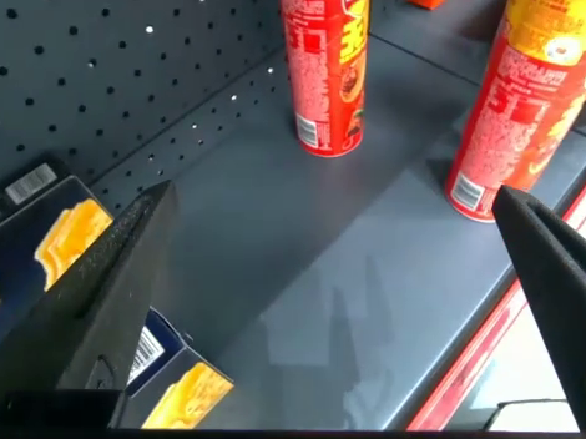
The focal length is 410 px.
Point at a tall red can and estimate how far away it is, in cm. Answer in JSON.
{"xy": [326, 14], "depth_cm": 28.0}
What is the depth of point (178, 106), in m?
0.360
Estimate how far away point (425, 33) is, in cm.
49.8
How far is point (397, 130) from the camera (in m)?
0.415
